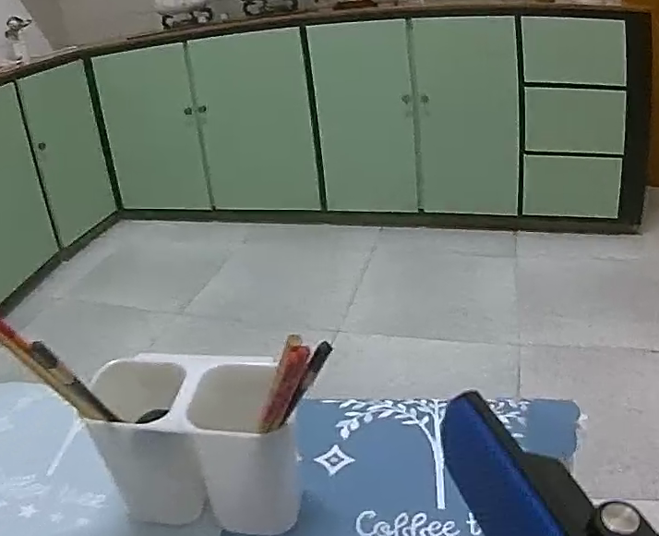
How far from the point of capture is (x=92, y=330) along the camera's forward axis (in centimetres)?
161.4

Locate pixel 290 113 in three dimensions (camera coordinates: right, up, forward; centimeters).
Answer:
(-13.1, 55.3, 198.0)

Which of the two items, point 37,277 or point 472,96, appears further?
point 37,277

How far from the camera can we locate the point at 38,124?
182.6cm

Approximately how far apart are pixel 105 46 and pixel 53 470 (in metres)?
2.005

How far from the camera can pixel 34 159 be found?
5.964 feet

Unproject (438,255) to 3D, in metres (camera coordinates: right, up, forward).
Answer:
(0.366, 0.039, 1.867)

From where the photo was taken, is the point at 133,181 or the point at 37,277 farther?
the point at 133,181

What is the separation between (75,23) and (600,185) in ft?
8.469

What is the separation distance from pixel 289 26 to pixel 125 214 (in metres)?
1.146

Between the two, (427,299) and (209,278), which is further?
(209,278)

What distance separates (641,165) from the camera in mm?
1723

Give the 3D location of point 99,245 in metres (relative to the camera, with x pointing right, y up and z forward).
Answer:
(-0.935, 0.090, 2.176)

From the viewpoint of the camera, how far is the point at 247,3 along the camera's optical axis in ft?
6.731

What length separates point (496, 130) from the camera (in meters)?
1.821

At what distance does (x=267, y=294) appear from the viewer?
5.691 ft

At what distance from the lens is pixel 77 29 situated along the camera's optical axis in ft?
8.413

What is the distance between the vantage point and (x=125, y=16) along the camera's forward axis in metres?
2.476

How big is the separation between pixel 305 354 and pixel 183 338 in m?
1.357

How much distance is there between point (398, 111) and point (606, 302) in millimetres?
926

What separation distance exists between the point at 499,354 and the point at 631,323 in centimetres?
42.4

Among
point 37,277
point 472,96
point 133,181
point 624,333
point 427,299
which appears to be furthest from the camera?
point 133,181

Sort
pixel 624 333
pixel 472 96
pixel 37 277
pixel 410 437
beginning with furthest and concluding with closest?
pixel 37 277 > pixel 472 96 > pixel 624 333 > pixel 410 437
